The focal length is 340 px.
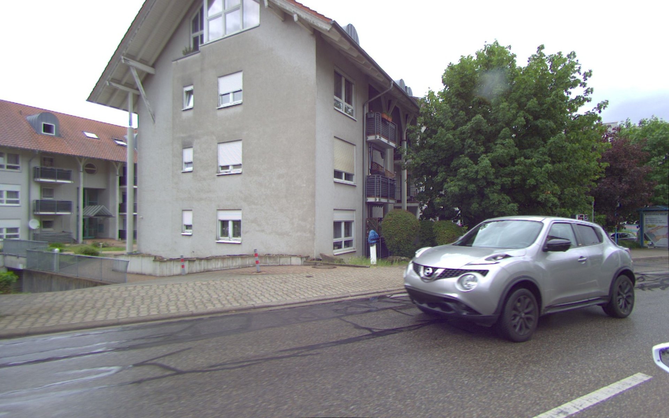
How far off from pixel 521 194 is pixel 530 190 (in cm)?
61

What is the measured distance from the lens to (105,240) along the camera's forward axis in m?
30.2

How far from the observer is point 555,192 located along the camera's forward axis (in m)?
14.3

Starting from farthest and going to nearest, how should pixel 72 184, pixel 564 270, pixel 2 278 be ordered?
1. pixel 72 184
2. pixel 2 278
3. pixel 564 270

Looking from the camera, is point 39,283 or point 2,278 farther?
point 39,283

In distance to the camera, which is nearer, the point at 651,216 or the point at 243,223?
the point at 243,223

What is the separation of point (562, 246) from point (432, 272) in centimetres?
183

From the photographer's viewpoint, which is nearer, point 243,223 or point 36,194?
point 243,223

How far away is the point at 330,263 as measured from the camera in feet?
36.2

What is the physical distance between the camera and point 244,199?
13.9m

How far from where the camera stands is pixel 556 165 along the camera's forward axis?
12.6 m

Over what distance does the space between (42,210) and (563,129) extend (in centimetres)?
3811

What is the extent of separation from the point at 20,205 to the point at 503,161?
36.7m

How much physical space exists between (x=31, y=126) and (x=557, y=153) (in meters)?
40.5

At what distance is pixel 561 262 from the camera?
4.82m

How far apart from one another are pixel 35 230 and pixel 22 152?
6.48m

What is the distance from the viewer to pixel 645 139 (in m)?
21.1

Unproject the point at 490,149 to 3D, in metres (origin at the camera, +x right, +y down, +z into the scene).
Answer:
(5.84, -2.25, 13.06)

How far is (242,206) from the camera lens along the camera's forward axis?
1394cm

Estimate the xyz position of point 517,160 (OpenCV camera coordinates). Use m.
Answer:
(6.58, -1.80, 12.54)

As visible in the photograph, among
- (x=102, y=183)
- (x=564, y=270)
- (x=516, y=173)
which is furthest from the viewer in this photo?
(x=102, y=183)

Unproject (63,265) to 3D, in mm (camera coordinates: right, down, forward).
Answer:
(-13118, 2511, 16446)

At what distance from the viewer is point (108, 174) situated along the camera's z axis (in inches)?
1429
